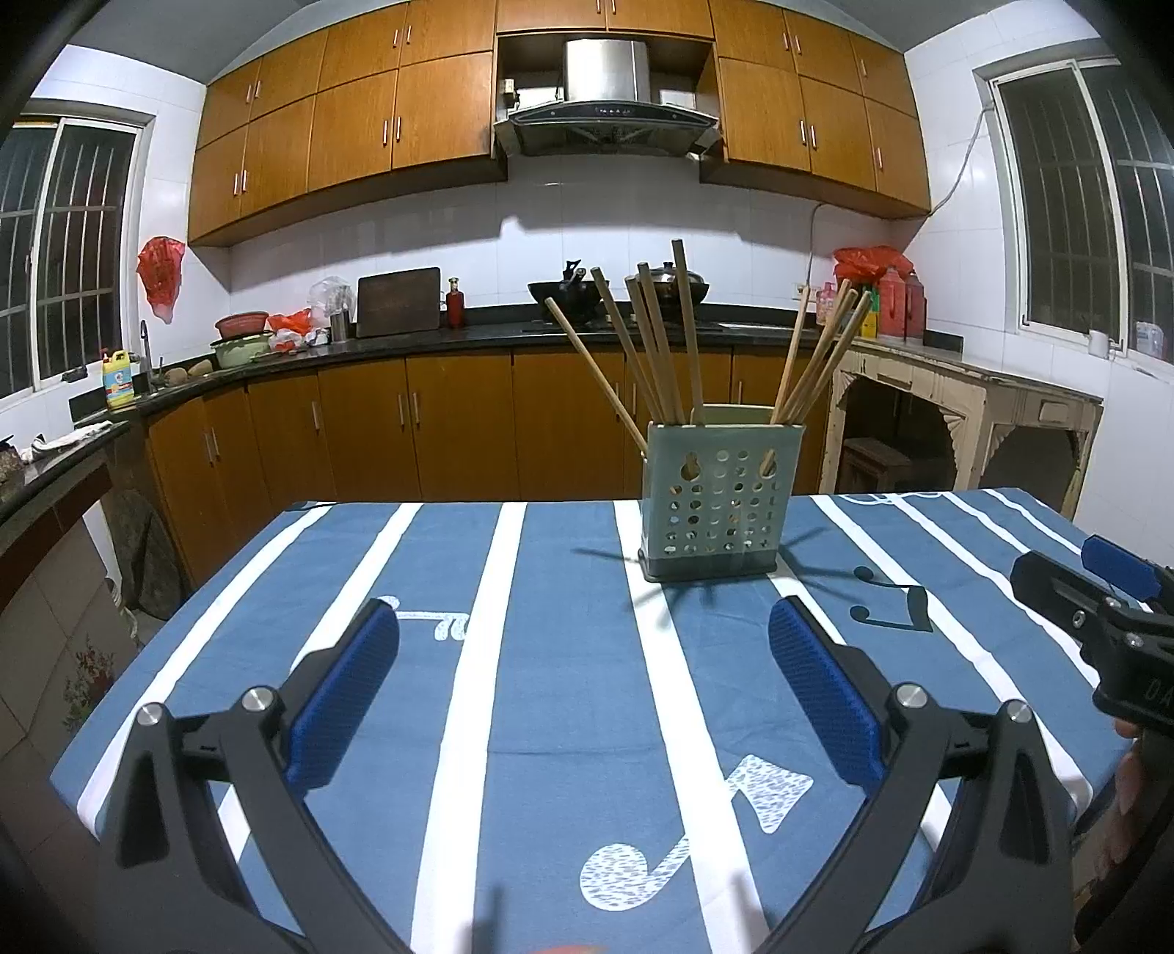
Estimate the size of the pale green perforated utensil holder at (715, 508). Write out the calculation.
Actual size ≈ 15.6 cm
Opposite edges: (718, 577), (725, 404)
Apparent size = sqrt((725 - 718)^2 + (577 - 404)^2) = 173 px
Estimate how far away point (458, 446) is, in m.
1.56
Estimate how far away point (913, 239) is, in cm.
158.4
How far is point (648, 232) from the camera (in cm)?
180.4
